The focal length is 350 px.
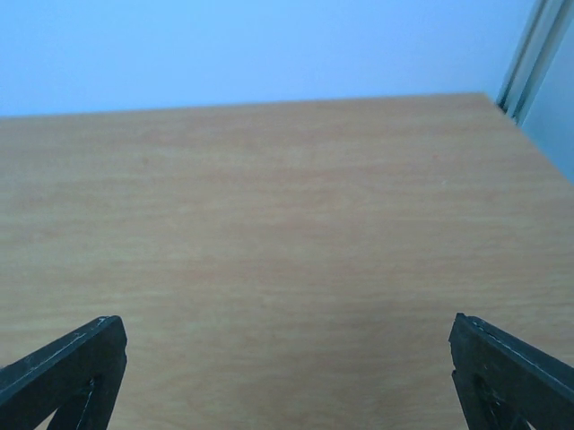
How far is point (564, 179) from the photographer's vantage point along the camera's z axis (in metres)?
0.327

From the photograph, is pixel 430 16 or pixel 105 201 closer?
pixel 105 201

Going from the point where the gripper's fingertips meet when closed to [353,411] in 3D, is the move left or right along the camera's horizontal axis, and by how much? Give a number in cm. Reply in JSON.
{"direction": "right", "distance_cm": 3.7}

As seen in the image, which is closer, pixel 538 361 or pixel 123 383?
pixel 538 361

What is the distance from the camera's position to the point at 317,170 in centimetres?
35.3

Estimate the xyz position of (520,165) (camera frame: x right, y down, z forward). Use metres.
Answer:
(0.233, -0.047, 0.345)

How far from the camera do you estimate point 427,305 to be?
0.237 metres

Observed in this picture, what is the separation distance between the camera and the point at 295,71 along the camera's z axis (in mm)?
434

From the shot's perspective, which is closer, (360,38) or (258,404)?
(258,404)

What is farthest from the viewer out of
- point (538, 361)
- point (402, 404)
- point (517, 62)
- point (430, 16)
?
point (517, 62)

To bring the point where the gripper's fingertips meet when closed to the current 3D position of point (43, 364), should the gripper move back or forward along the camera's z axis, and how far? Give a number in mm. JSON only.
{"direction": "back", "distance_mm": 28}

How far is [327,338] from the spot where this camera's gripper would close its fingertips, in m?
0.139

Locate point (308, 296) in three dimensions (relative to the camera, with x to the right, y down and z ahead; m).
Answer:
(0.017, 0.059, 0.246)

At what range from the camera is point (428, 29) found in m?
0.399

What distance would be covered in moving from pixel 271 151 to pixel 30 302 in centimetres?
24.9

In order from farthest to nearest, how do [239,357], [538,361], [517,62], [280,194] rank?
[517,62]
[280,194]
[239,357]
[538,361]

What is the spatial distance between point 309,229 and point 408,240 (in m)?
0.079

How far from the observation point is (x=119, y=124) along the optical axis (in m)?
0.441

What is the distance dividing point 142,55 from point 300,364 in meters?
0.390

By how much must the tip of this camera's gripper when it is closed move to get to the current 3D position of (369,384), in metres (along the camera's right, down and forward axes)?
(0.048, 0.065, 0.106)

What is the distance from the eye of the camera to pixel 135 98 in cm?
45.5

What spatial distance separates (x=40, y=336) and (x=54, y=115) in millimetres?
350

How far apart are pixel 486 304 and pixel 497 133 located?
9.30 inches

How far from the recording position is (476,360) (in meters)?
0.082

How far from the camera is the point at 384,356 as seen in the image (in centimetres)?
21.3

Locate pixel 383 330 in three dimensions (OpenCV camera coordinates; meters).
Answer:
(0.063, 0.075, 0.225)

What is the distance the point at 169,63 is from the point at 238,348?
353 mm
